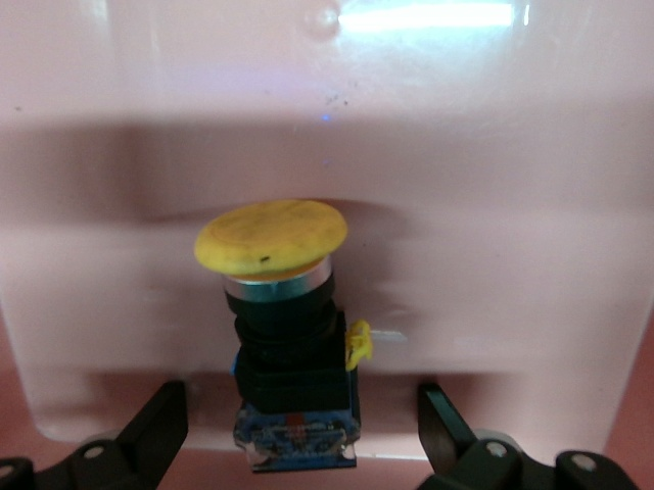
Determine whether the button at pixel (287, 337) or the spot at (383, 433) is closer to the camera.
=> The button at pixel (287, 337) is closest.
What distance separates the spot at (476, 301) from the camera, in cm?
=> That's 12.8 cm.
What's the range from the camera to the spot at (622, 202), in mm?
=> 116 mm or so.
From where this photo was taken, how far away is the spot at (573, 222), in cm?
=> Roughly 11.8 cm.
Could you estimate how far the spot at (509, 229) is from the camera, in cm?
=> It's about 12.0 cm away.
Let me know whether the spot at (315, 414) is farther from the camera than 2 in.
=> Yep.
